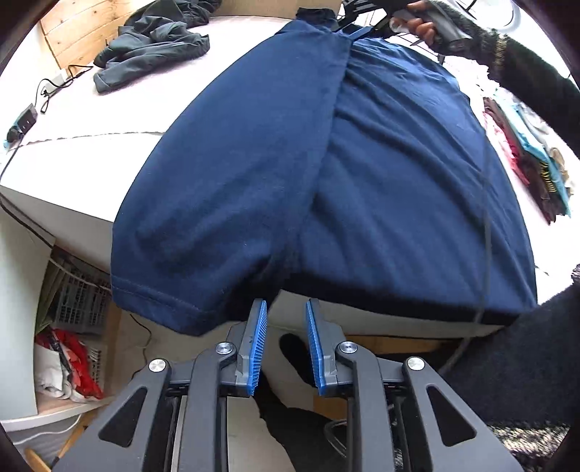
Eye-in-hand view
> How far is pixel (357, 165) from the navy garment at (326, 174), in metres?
~0.027 metres
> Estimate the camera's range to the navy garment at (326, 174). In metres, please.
~0.143 metres
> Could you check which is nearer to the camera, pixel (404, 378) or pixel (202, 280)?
pixel (404, 378)
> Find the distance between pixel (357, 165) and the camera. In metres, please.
~0.149 metres
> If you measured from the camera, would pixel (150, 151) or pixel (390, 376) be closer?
pixel (390, 376)
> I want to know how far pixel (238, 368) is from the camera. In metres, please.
~0.067 metres
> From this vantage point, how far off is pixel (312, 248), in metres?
~0.127 metres
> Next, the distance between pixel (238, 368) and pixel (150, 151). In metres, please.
~0.165 metres
